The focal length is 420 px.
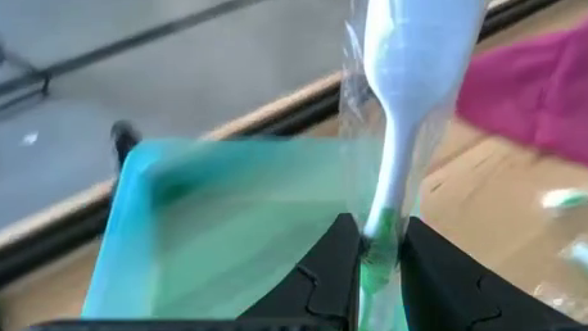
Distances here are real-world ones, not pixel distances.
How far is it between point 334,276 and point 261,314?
0.054ft

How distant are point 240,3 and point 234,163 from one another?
5.883 feet

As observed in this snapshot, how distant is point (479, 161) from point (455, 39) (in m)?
0.311

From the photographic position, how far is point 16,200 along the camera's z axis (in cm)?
134.4

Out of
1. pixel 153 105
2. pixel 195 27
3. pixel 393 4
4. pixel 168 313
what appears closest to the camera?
pixel 393 4

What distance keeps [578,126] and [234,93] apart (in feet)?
4.486

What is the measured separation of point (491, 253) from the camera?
30.4cm

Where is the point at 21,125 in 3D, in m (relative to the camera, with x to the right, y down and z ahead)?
(-0.919, -0.137, 1.516)

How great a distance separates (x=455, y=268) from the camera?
73mm

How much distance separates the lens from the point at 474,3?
0.237ft

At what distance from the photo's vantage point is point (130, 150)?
0.330m

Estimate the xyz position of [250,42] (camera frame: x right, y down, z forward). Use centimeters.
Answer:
(-17.5, -51.4, 178.4)

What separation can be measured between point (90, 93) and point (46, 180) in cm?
38.1

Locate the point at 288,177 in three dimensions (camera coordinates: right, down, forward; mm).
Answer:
(-4, 9, 323)

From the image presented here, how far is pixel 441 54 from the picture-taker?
7.6 centimetres

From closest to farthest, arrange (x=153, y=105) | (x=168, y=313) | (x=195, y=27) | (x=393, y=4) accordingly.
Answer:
(x=393, y=4)
(x=168, y=313)
(x=153, y=105)
(x=195, y=27)

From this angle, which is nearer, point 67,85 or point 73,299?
point 73,299

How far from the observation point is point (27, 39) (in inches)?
70.83

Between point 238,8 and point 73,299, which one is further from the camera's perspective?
point 238,8

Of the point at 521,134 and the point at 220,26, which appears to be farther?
the point at 220,26

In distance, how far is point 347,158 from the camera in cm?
30.5

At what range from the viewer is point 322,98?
1.261ft

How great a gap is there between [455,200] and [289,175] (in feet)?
0.453
